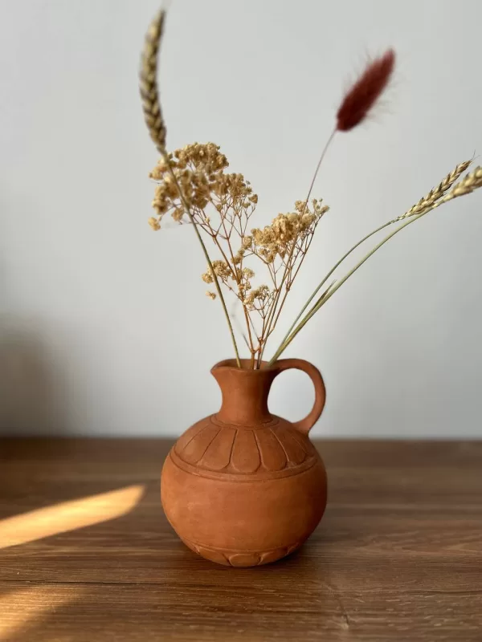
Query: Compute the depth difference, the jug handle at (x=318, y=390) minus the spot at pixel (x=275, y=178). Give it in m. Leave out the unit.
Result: -0.177
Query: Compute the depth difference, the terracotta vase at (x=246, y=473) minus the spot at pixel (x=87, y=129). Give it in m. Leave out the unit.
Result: -0.221
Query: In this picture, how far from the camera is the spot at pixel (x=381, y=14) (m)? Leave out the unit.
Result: 0.697
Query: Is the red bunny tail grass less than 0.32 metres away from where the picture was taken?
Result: Nope.
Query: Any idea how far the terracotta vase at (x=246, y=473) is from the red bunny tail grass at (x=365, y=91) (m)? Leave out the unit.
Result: 0.234
